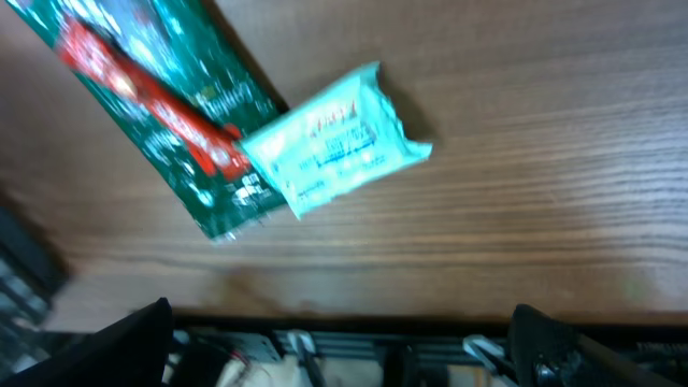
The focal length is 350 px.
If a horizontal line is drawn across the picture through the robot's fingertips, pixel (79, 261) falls above it.
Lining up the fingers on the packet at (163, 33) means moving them 121 millimeters to the left and 72 millimeters up.
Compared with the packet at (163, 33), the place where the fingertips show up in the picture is lower.
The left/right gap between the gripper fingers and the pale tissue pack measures 10 millimeters to the left.
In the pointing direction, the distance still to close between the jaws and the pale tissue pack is 166 millimeters.
